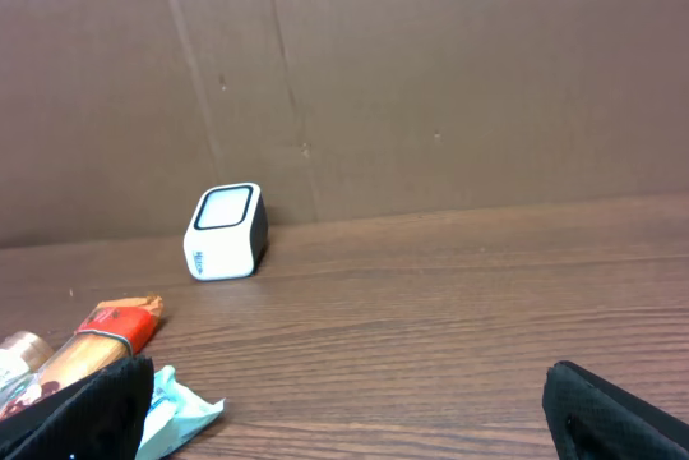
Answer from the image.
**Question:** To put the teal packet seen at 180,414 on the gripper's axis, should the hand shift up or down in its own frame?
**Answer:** You'd move down.

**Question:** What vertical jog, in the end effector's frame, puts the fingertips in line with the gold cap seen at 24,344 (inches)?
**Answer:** It's 7.6 in down in the gripper's frame.

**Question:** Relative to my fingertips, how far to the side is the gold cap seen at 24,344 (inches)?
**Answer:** 12.3 in left, more or less.

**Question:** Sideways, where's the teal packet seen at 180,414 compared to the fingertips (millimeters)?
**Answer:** About 123 mm left.

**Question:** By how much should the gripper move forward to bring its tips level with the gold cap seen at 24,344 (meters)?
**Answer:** I'd say 0.238 m.

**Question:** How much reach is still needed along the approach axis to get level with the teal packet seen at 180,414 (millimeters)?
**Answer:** I'd say 144 mm.

